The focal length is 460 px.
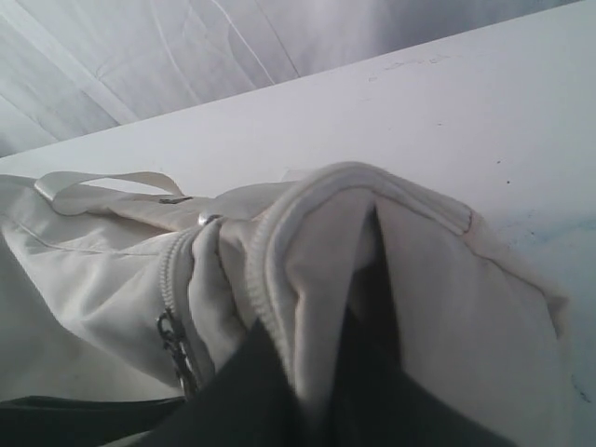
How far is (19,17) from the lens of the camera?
784 millimetres

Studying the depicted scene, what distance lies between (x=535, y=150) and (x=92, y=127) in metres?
0.904

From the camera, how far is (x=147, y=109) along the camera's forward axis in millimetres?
909

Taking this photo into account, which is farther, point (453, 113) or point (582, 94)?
point (453, 113)

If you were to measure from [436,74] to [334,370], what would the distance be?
18.87 inches

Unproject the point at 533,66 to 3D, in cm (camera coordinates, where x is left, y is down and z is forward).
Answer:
(-22.5, -13.2, 44.1)

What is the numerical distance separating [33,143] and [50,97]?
0.237 metres

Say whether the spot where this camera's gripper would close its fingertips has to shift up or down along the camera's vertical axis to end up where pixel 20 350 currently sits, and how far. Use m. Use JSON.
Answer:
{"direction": "down", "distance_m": 0.065}

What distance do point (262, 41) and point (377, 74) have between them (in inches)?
9.10

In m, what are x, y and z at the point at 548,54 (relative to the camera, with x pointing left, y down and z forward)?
(-0.240, -0.144, 0.442)

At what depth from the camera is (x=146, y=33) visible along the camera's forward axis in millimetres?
751

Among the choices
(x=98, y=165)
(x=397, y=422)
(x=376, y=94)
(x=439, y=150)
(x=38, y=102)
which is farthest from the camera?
(x=38, y=102)

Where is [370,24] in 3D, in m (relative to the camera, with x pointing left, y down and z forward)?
(-0.098, -0.243, 0.622)

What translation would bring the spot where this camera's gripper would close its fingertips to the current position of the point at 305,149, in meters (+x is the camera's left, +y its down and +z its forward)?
(-0.009, -0.098, 0.408)

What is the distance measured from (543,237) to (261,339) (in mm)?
305

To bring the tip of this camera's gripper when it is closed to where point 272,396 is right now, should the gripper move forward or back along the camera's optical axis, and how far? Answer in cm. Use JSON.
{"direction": "back", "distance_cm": 4.8}

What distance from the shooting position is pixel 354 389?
7.3 cm

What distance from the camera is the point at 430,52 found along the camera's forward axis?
0.531m

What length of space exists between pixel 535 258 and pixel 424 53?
299mm

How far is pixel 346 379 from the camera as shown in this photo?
0.076 meters

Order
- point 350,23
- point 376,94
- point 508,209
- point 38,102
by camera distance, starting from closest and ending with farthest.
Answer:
point 508,209 < point 376,94 < point 350,23 < point 38,102

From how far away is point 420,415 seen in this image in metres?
0.064

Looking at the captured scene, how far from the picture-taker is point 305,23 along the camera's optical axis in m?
0.656

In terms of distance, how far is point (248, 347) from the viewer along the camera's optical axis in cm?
9.0

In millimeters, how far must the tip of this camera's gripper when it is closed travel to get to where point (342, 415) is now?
55

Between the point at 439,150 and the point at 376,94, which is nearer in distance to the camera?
the point at 439,150
